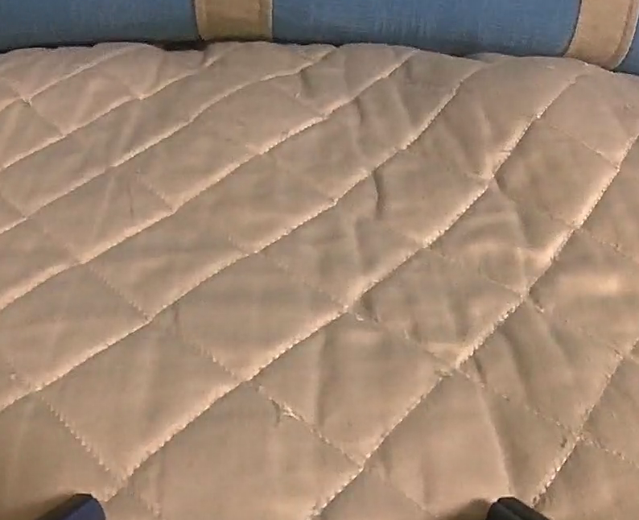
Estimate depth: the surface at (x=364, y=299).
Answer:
Maybe 19.9 cm.
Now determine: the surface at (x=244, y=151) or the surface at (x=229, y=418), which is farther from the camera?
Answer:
The surface at (x=244, y=151), I'd say.
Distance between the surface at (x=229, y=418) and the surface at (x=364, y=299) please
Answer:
Around 6.3 cm, point to point.
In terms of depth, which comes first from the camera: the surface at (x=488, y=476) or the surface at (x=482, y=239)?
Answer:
Pretty sure it's the surface at (x=488, y=476).
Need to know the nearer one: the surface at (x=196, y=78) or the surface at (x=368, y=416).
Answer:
It's the surface at (x=368, y=416).
